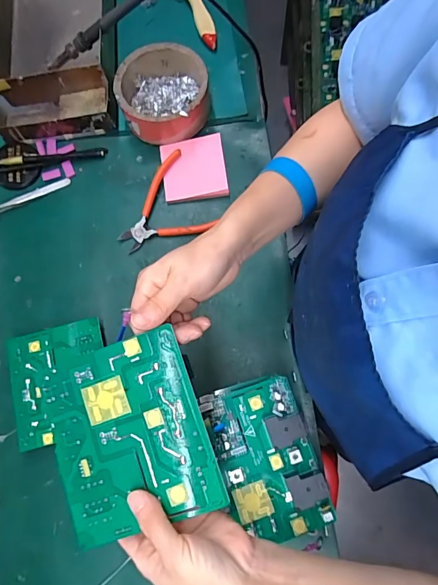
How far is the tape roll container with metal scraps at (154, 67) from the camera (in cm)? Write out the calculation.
Edge pixels: (162, 42), (162, 145)
Real span ≈ 14.0 cm
Span in the image = 145 - 42 = 103 px
Focal length ≈ 390 px
Depth = focal length · real span / span in the image = 390 · 14.0 / 103 = 53.0 cm
